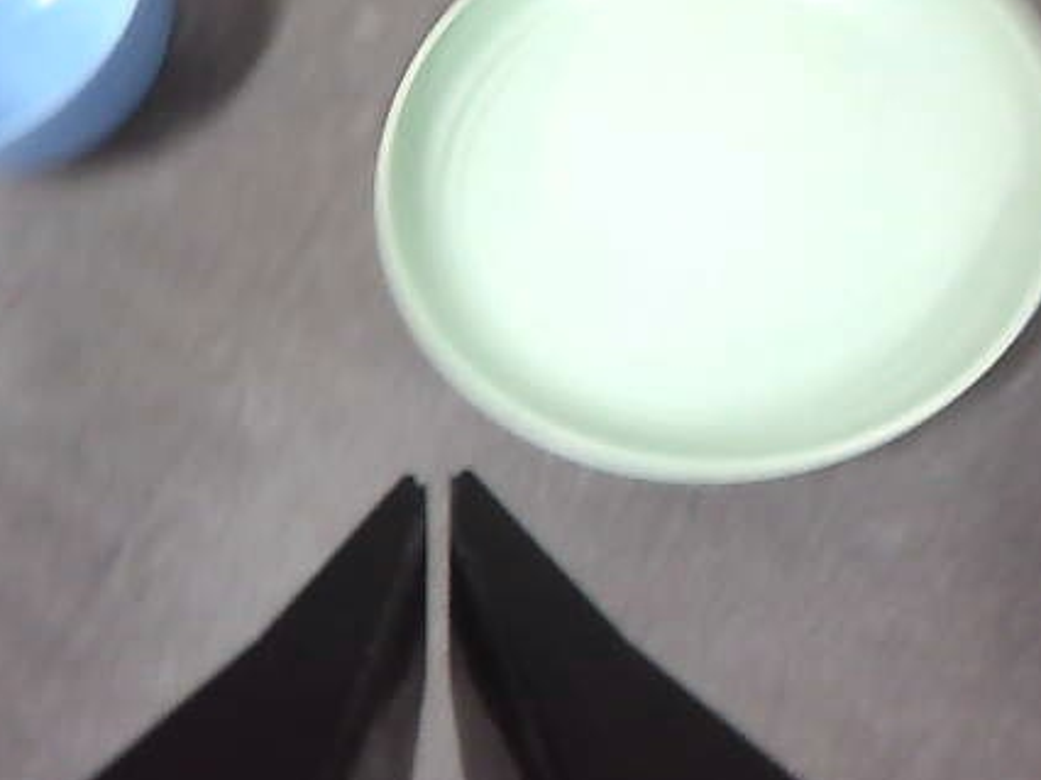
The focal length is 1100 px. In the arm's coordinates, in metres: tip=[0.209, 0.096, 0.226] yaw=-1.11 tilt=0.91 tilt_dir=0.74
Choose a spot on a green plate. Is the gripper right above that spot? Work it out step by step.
Green plate: at (731, 174)
Going straight down, the gripper lands at: (678, 707)
Error right in the picture ≈ 0.032 m
Error up in the picture ≈ 0.154 m
Picture right, in the arm's axes = (cos(yaw), sin(yaw)) = (cos(-1.11), sin(-1.11)) = (0.445, -0.896)
Picture up, in the arm's axes = (-sin(yaw), cos(yaw)) = (0.896, 0.445)
Move = error right * picture right + error up * picture up = 0.032 * (0.445, -0.896) + 0.154 * (0.896, 0.445) = (0.152, 0.040) m
Goal = tip + move = (0.209, 0.096) + (0.152, 0.040) = (0.361, 0.136) m
Length of the move = sqrt(0.152^2 + 0.040^2) = 0.157 m
Lined up (within 0.02 m)? 0.157 >= 0.02, so no
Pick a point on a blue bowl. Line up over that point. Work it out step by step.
Blue bowl: at (1, 6)
Going straight down, the gripper lands at: (678, 707)
Error right in the picture ≈ -0.247 m
Error up in the picture ≈ 0.270 m
Picture right, in the arm's axes = (cos(yaw), sin(yaw)) = (cos(-1.11), sin(-1.11)) = (0.445, -0.896)
Picture up, in the arm's axes = (-sin(yaw), cos(yaw)) = (0.896, 0.445)
Move = error right * picture right + error up * picture up = -0.247 * (0.445, -0.896) + 0.270 * (0.896, 0.445) = (0.132, 0.341) m
Goal = tip + move = (0.209, 0.096) + (0.132, 0.341) = (0.341, 0.437) m
Length of the move = sqrt(0.132^2 + 0.341^2) = 0.366 m
Lined up already (within 0.02 m)? 0.366 >= 0.02, so no
